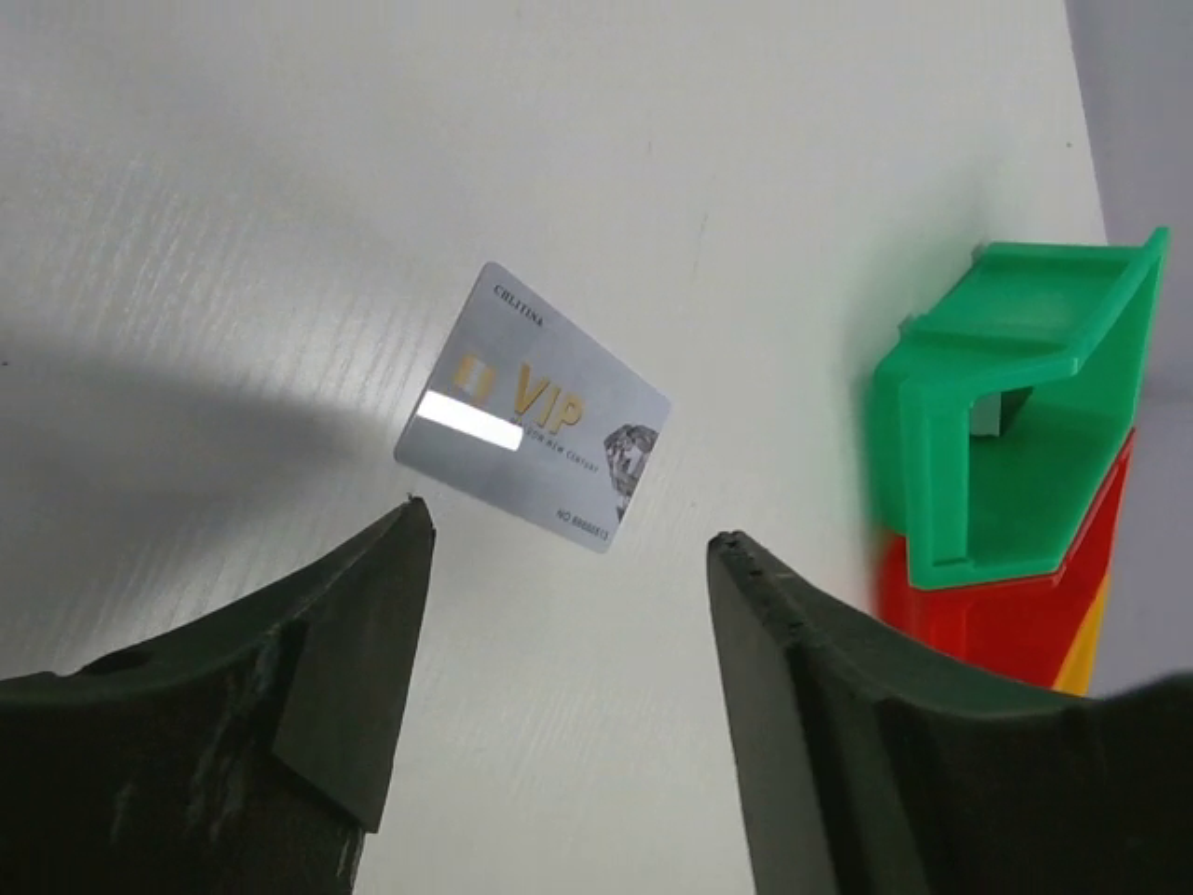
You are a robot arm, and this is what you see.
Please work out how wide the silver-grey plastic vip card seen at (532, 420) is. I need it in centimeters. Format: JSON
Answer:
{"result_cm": 5.3}
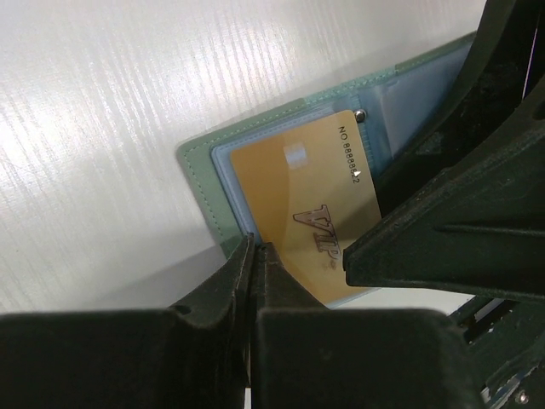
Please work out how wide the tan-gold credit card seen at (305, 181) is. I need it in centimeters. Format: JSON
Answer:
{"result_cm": 5.4}
